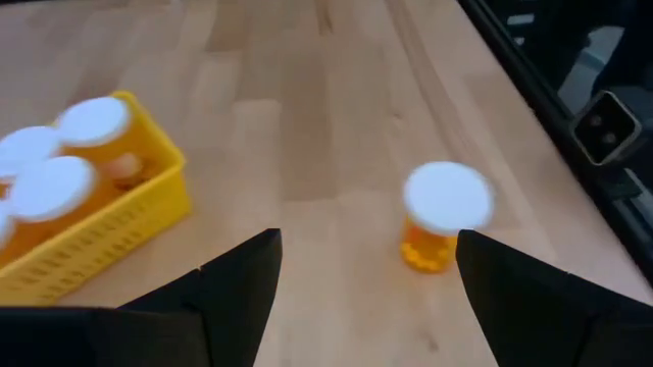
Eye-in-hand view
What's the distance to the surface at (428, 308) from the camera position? ~20 centimeters
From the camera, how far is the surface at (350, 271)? ~22 centimeters
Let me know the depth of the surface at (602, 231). ~22 centimeters
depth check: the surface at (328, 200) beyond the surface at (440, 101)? no
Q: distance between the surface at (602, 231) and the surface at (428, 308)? ~14 centimeters
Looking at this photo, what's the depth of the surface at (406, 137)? ~29 centimeters
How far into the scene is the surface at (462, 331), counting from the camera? ~19 centimeters
